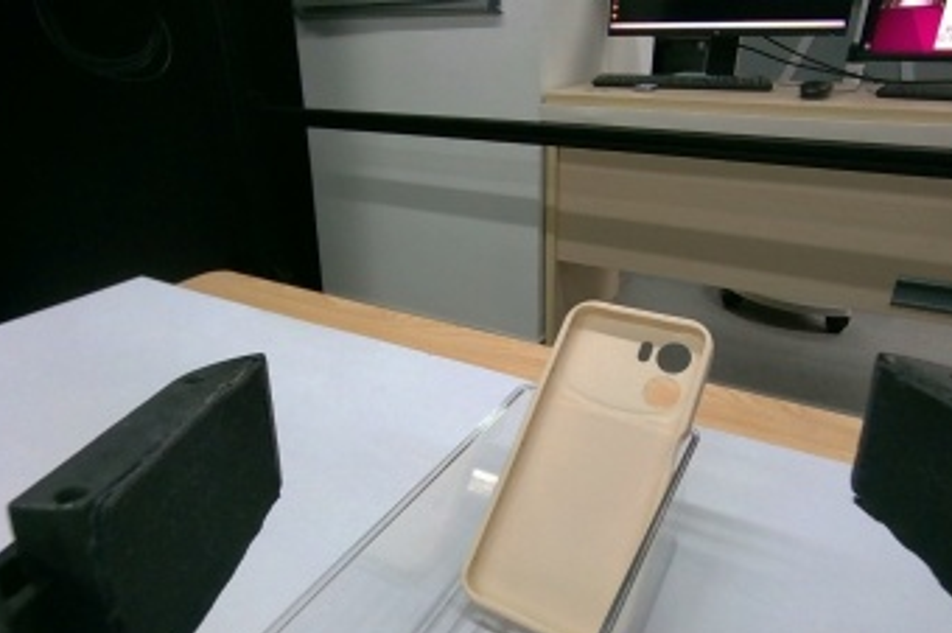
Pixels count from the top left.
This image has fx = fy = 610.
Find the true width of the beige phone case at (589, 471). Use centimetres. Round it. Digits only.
8

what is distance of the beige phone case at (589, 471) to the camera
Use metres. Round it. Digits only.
0.30

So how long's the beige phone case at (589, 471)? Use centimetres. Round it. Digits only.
17

